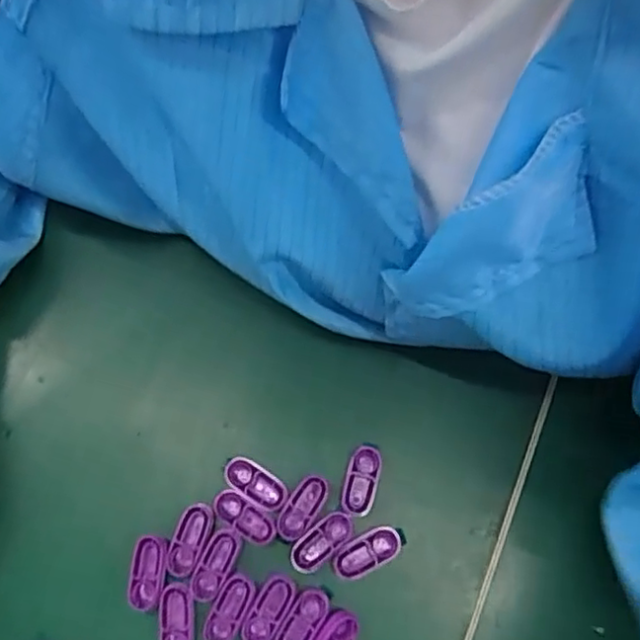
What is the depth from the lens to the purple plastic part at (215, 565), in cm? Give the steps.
Opposite edges: (232, 529), (198, 601)
Physical size across the line of sight ≈ 3.8 cm
Size in pixels = √((232 − 198)² + (601 − 529)²) = 80 px
Focal length ≈ 650 px
Depth = focal length × physical size / size in pixels = 650 × 3.8 / 80 = 30.9 cm
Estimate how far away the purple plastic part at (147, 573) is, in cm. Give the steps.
Opposite edges: (153, 535), (141, 612)
Physical size across the line of sight ≈ 3.7 cm
Size in pixels = √((153 − 141)² + (612 − 535)²) = 78 px
Depth = focal length × physical size / size in pixels = 650 × 3.7 / 78 = 30.8 cm
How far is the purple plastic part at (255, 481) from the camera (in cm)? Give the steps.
Opposite edges: (226, 462), (283, 504)
Physical size across the line of sight ≈ 3.6 cm
Size in pixels = √((283 − 226)² + (504 − 462)²) = 71 px
Depth = focal length × physical size / size in pixels = 650 × 3.6 / 71 = 33.0 cm
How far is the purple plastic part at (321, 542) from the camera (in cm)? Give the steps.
Opposite edges: (293, 567), (349, 516)
Physical size across the line of sight ≈ 3.7 cm
Size in pixels = √((349 − 293)² + (567 − 516)²) = 76 px
Depth = focal length × physical size / size in pixels = 650 × 3.7 / 76 = 31.6 cm
